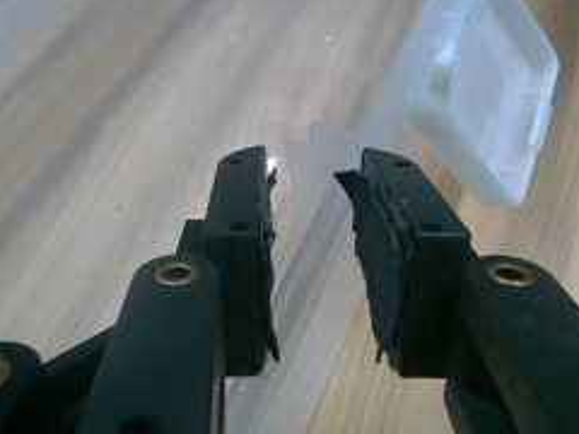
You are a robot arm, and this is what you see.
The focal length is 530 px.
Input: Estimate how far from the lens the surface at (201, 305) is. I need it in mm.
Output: The depth is 70 mm.
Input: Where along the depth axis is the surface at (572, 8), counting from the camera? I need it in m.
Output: It's about 0.28 m away.
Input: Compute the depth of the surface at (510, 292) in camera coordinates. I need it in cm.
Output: 7 cm, roughly.
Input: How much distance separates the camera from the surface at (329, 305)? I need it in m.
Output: Around 0.20 m.
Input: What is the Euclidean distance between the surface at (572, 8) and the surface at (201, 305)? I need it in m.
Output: I'd say 0.29 m.
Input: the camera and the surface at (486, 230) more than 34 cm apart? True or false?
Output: false
